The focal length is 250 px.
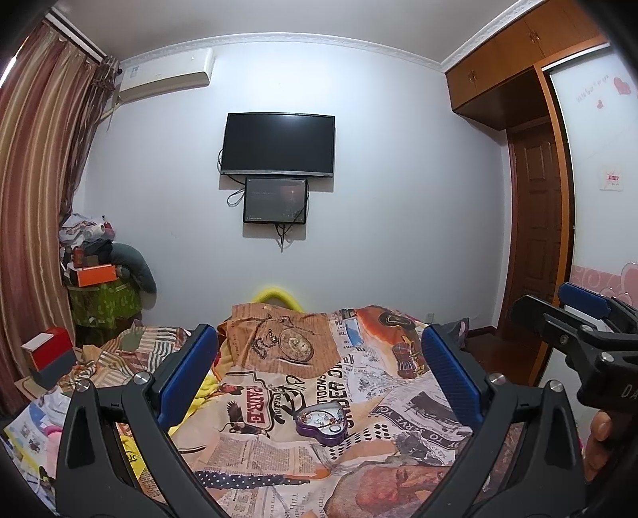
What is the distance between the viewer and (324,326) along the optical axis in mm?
973

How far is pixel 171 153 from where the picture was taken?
139.8 centimetres

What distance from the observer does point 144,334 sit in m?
0.906

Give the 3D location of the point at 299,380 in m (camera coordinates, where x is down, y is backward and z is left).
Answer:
(0.363, -0.648, 0.060)

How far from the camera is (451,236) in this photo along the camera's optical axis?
176.6cm

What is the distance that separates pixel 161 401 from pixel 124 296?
5.629 ft

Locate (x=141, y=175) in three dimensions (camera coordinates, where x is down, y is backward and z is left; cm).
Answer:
(-59.7, -137.9, 131.6)

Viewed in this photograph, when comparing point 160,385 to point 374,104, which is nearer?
point 160,385

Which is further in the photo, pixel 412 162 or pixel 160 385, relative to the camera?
pixel 412 162

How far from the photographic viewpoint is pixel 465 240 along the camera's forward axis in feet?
5.881

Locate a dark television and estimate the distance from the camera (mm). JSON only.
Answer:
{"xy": [279, 143], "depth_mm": 1440}

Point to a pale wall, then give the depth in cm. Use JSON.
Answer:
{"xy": [379, 200], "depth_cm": 164.7}

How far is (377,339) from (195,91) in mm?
1992

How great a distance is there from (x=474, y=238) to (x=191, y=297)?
90.17 inches

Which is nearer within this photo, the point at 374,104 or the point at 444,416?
the point at 444,416

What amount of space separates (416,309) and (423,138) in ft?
4.423

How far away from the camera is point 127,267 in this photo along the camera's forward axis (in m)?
1.233

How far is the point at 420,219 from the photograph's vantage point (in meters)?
1.710

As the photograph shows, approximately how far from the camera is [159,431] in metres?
0.047
